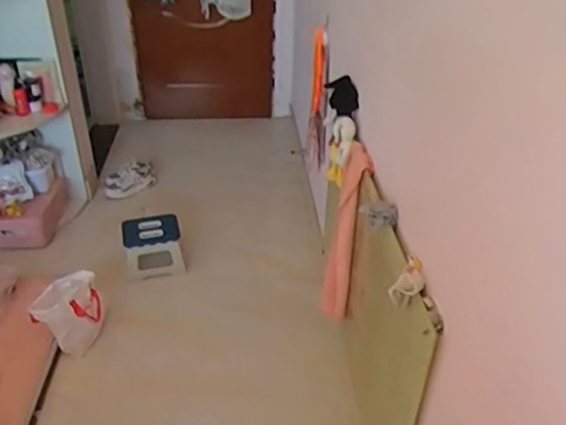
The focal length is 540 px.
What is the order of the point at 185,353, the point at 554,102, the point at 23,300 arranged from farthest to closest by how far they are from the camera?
1. the point at 23,300
2. the point at 185,353
3. the point at 554,102

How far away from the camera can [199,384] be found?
5.853ft

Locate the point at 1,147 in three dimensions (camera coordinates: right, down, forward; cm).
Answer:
(-137.4, -31.6, 263.5)

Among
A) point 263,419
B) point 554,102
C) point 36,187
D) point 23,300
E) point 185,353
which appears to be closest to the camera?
point 554,102

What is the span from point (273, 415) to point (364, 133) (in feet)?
3.069

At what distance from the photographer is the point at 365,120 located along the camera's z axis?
1.648 m

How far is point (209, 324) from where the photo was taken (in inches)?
84.69

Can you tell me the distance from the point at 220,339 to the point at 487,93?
118.5 cm

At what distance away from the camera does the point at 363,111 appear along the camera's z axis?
165.0cm

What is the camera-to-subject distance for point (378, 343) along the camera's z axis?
166.0 centimetres

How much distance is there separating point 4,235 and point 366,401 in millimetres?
1886

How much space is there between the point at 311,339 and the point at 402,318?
0.430m

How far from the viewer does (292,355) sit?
1.812m

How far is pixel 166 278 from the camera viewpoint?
2.520m

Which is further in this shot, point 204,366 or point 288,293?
point 288,293

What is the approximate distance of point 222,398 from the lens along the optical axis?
1750 mm

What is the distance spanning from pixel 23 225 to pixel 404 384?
1.879 metres

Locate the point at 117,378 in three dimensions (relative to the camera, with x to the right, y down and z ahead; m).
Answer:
(-0.580, 0.581, 1.898)

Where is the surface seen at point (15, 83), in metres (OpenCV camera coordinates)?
(-1.292, -0.624, 2.609)

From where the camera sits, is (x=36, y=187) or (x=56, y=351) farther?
(x=36, y=187)

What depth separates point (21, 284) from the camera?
7.467 feet

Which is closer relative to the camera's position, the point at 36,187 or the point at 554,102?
the point at 554,102

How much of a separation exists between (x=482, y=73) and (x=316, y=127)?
1.009 metres
